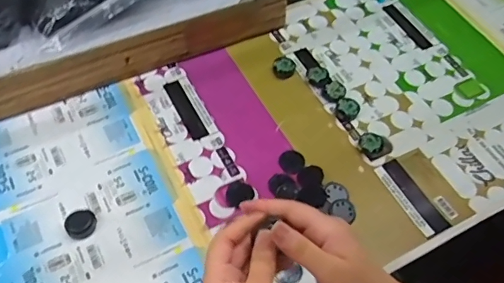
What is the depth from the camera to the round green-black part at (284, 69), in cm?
62.3
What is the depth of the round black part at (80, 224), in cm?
48.5
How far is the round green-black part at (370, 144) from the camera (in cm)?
55.9
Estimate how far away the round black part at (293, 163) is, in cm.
54.5
